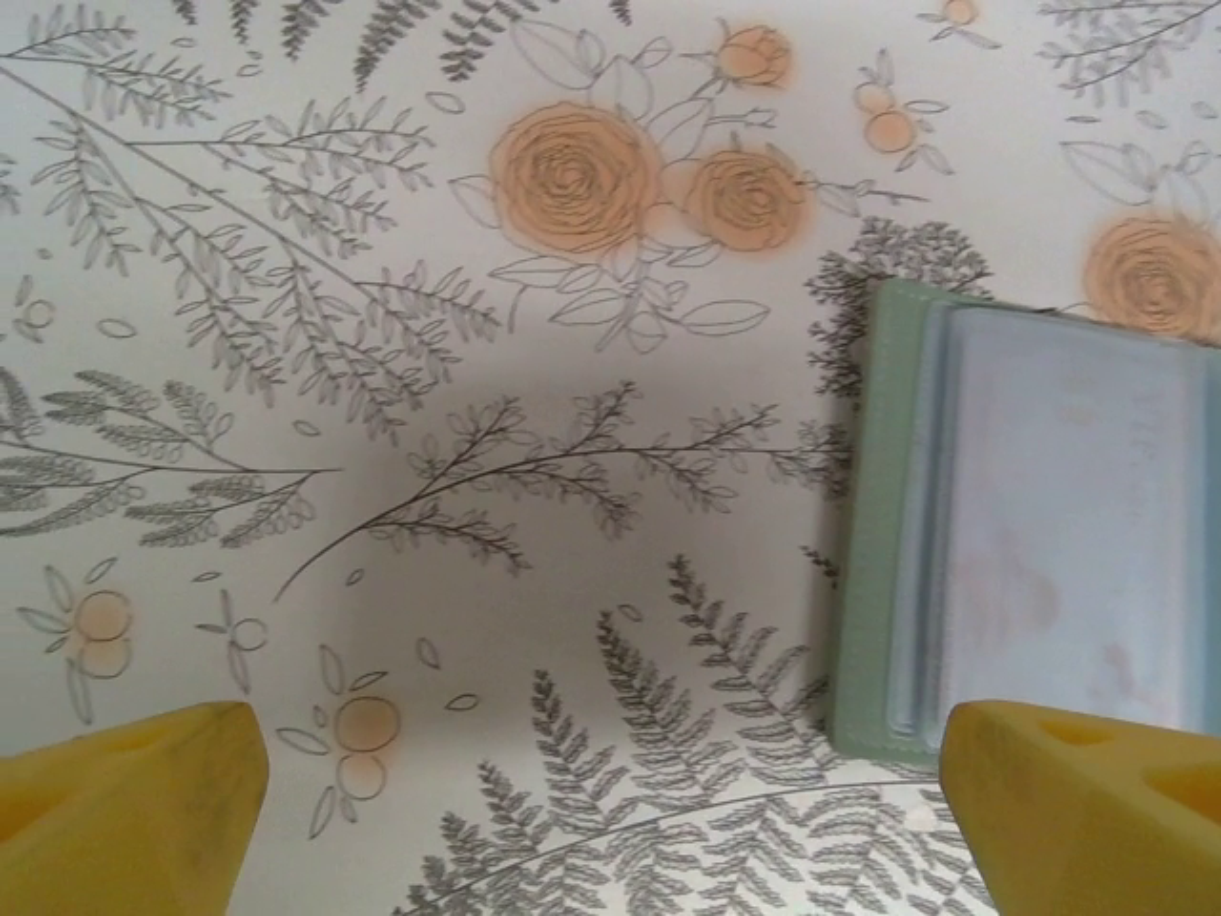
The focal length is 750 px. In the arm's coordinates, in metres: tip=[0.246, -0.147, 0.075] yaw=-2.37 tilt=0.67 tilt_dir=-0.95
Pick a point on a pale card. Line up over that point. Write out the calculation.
Pale card: pixel (1069, 537)
Spot straight below the gripper: (595, 687)
Offset right in the image ~ 0.103 m
Offset up in the image ~ 0.030 m
Image right, in the arm's axes = (cos(yaw), sin(yaw)) = (cos(-2.37), sin(-2.37)) = (-0.717, -0.697)
Image up, in the arm's axes = (-sin(yaw), cos(yaw)) = (0.697, -0.717)
Move = offset right * image right + offset up * image up = 0.103 * (-0.717, -0.697) + 0.030 * (0.697, -0.717) = (-0.053, -0.093) m
Target = tip + move = (0.246, -0.147) + (-0.053, -0.093) = (0.193, -0.240) m
Distance to move = sqrt((-0.053)**2 + (-0.093)**2) = 0.107 m
Lined up before the move (within 0.02 m)? 0.107 >= 0.02, so no
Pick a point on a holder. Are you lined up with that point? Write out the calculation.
Holder: pixel (863, 554)
Spot straight below the gripper: (595, 687)
Offset right in the image ~ 0.057 m
Offset up in the image ~ 0.027 m
Image right, in the arm's axes = (cos(yaw), sin(yaw)) = (cos(-2.37), sin(-2.37)) = (-0.717, -0.697)
Image up, in the arm's axes = (-sin(yaw), cos(yaw)) = (0.697, -0.717)
Move = offset right * image right + offset up * image up = 0.057 * (-0.717, -0.697) + 0.027 * (0.697, -0.717) = (-0.022, -0.059) m
Target = tip + move = (0.246, -0.147) + (-0.022, -0.059) = (0.224, -0.206) m
Distance to move = sqrt((-0.022)**2 + (-0.059)**2) = 0.063 m
Lined up (within 0.02 m)? 0.063 >= 0.02, so no
